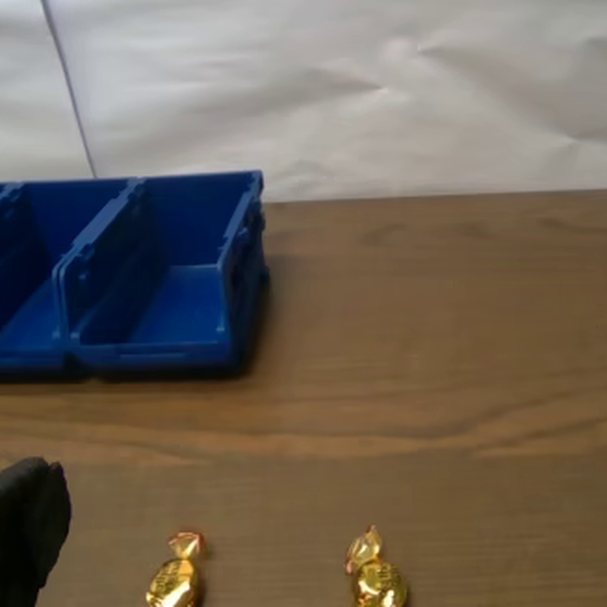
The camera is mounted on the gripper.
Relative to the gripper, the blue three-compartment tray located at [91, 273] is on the left.
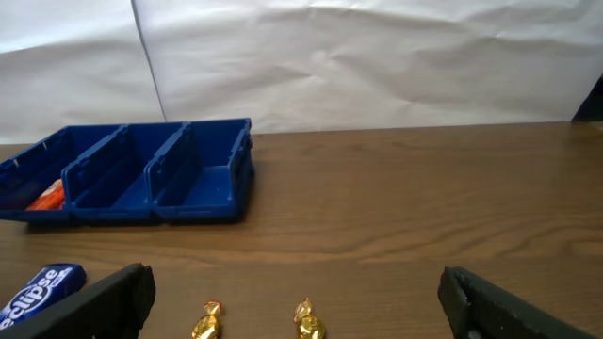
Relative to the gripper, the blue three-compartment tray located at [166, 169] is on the left.
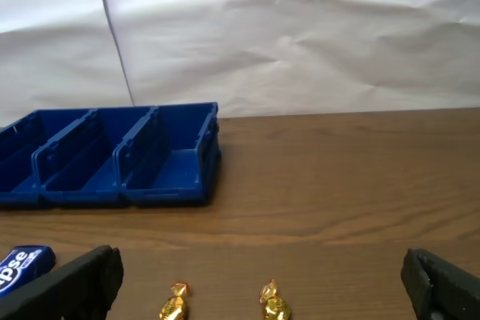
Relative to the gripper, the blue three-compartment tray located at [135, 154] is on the left.
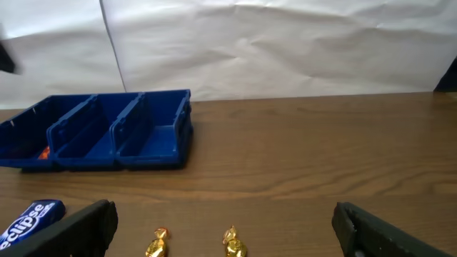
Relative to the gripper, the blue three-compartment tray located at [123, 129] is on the left.
